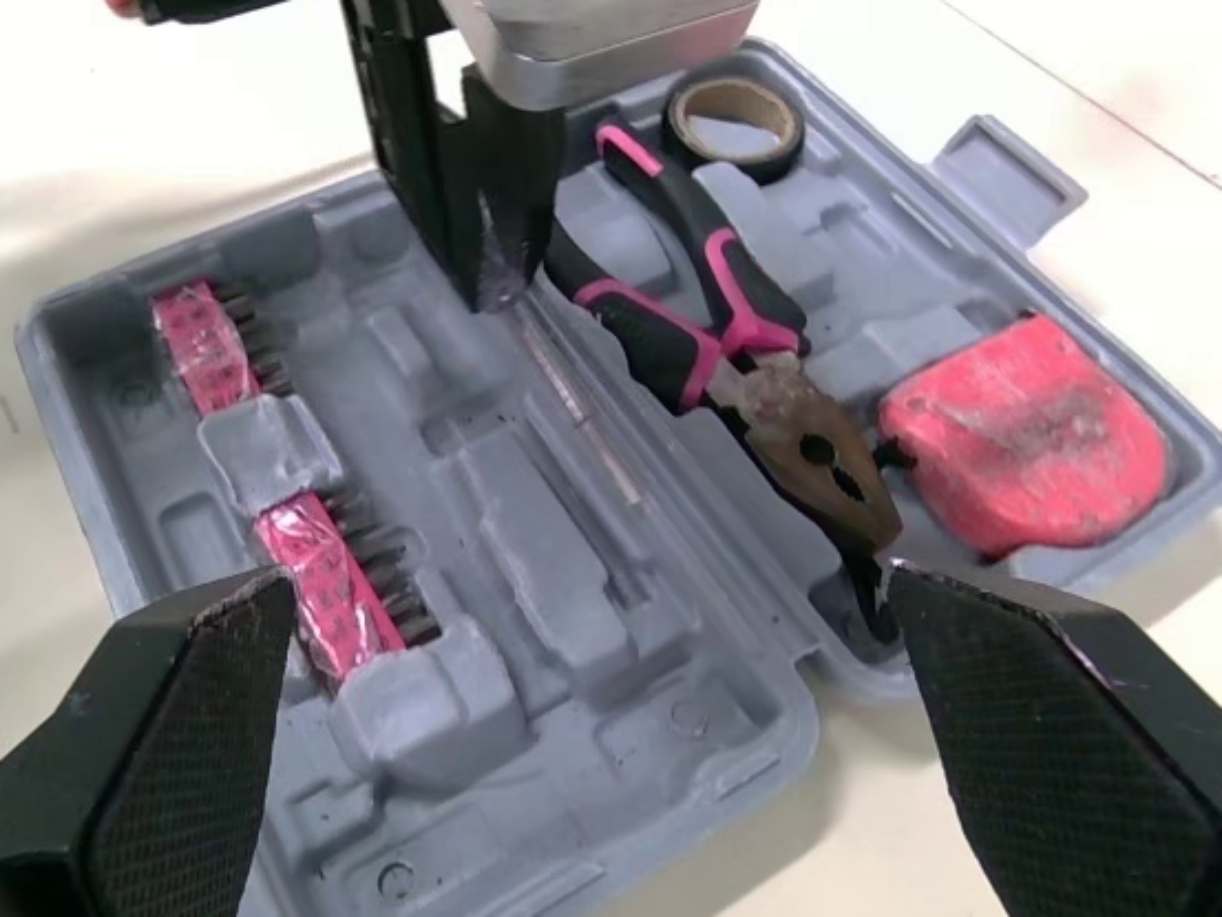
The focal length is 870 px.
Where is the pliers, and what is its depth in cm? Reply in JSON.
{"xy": [739, 367], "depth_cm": 22.9}
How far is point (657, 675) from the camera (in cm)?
19.0
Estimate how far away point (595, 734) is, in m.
0.186
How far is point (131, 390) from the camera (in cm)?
23.1
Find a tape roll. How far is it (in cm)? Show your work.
Location: (708, 113)
Opposite edges: (669, 107), (801, 143)
Apparent size = sqrt((801 - 669)^2 + (143 - 107)^2) = 137 px
Real size: about 4.3 cm
Distance from the camera = focal length * real size / apparent size = 870 * 4.3 / 137 = 27.3 cm
